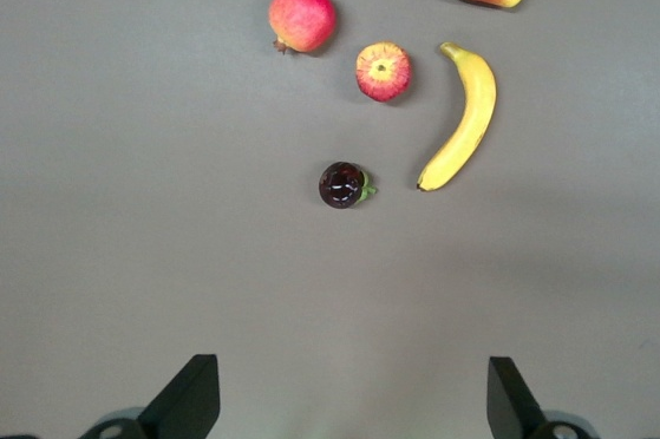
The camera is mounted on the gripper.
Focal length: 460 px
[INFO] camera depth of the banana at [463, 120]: 58.1cm
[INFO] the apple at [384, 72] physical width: 6.7cm
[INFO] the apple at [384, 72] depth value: 54.7cm
